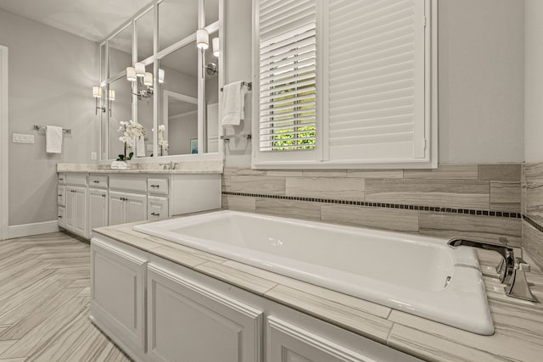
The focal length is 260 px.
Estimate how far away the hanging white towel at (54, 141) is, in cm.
360.2
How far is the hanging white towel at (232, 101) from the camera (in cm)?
226.0
